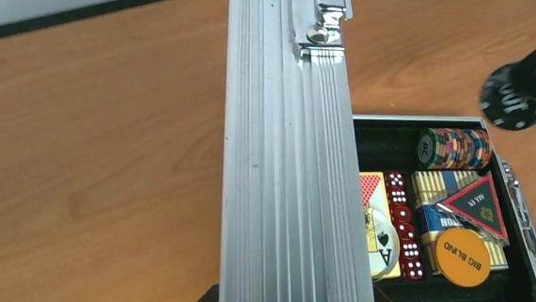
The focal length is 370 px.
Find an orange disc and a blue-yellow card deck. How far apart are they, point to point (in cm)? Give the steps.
Orange disc: at (462, 253), depth: about 29.7 cm
Blue-yellow card deck: at (435, 184), depth: about 32.7 cm
Offset across the image: about 5.6 cm
Depth offset = 32.7 - 29.7 = 3.0 cm
Straight-line distance = sqrt(offset across the image^2 + depth offset^2) = sqrt(5.6^2 + 3.0^2) = 6.4 cm
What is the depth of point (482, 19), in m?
0.48
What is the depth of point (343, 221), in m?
0.08
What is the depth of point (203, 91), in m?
0.37
